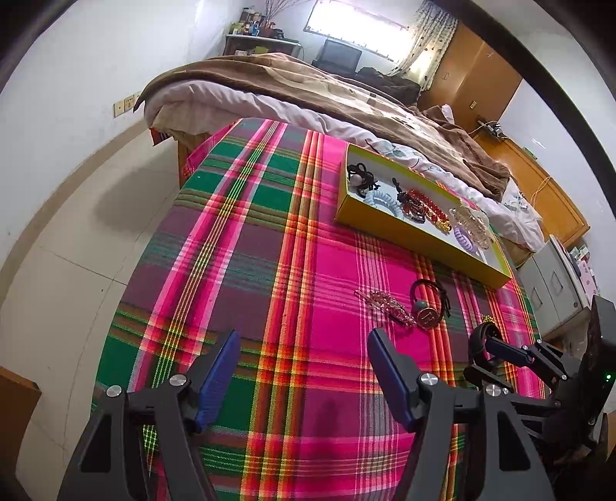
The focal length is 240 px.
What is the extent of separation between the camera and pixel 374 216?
22.0 centimetres

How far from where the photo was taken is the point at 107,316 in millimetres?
520

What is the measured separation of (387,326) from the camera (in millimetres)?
181

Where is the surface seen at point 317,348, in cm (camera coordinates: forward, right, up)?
(15.4, 0.8, -5.3)

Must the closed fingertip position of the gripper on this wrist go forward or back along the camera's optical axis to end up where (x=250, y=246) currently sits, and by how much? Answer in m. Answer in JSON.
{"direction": "forward", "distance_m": 0.056}

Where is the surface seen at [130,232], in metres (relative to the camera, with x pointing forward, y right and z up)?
(0.704, -0.656, 0.141)

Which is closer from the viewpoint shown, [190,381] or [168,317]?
[190,381]

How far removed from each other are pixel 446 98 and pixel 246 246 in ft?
8.293

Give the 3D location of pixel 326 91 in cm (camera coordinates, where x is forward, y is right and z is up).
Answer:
(82.4, 9.4, 78.2)

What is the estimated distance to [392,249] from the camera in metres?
0.239

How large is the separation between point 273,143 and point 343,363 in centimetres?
29.4

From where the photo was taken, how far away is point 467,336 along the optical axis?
0.667 feet

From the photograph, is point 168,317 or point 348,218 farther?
point 348,218

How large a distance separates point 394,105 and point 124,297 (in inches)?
79.60

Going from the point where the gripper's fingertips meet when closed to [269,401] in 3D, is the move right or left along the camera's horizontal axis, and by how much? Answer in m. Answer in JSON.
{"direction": "left", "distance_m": 0.021}

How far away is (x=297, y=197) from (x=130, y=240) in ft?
2.528

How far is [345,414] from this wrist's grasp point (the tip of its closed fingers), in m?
0.064

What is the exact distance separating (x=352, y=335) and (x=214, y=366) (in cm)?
11.1

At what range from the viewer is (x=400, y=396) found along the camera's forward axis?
0.239 feet

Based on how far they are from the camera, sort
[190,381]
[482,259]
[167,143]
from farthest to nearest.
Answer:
[167,143] → [482,259] → [190,381]

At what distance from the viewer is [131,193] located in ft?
2.626

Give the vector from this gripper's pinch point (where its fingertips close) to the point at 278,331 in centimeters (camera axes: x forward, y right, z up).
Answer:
(2.3, -1.7, -0.6)

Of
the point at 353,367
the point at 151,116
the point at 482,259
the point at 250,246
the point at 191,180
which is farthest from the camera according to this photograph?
the point at 151,116

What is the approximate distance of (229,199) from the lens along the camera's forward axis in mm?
211

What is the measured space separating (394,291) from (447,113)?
225.5 cm

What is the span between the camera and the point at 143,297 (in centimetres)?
13.3

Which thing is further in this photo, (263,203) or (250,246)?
(263,203)
